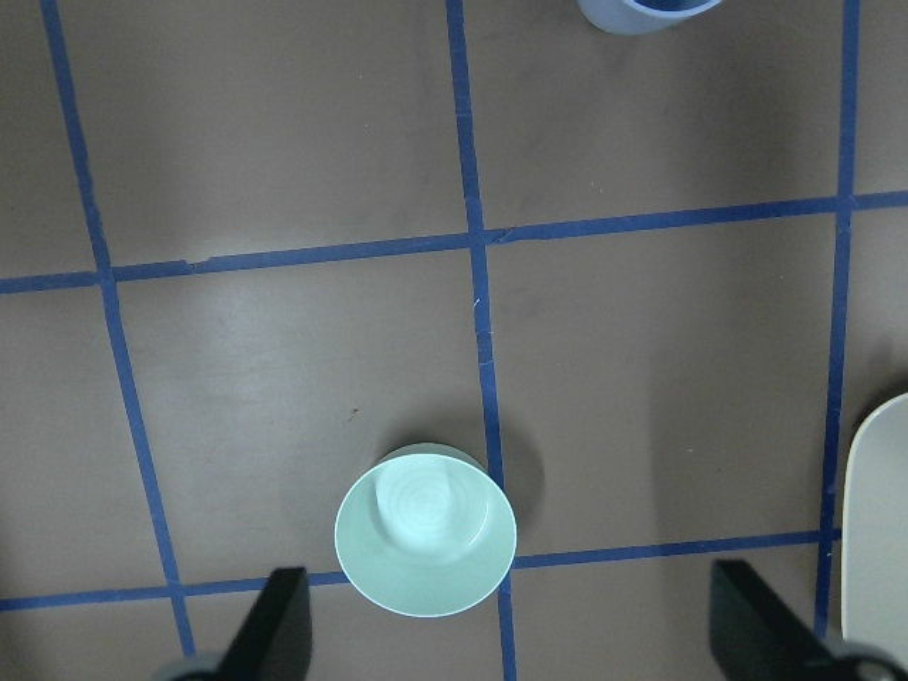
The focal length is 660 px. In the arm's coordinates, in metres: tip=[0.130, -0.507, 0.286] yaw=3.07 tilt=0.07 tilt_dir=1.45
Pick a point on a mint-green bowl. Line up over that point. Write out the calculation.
Mint-green bowl: at (426, 529)
Where the gripper would land: (476, 348)
Error right in the picture ≈ -0.038 m
Error up in the picture ≈ -0.135 m
Picture right, in the arm's axes = (cos(yaw), sin(yaw)) = (cos(3.07), sin(3.07)) = (-0.997, 0.072)
Picture up, in the arm's axes = (-sin(yaw), cos(yaw)) = (-0.072, -0.997)
Move = error right * picture right + error up * picture up = -0.038 * (-0.997, 0.072) + (-0.135) * (-0.072, -0.997) = (0.048, 0.132) m
Goal = tip + move = (0.130, -0.507) + (0.048, 0.132) = (0.178, -0.375) m
Distance to move = sqrt(0.048^2 + 0.132^2) = 0.140 m
Lined up to begin with (within 0.02 m)? 0.140 >= 0.02, so no
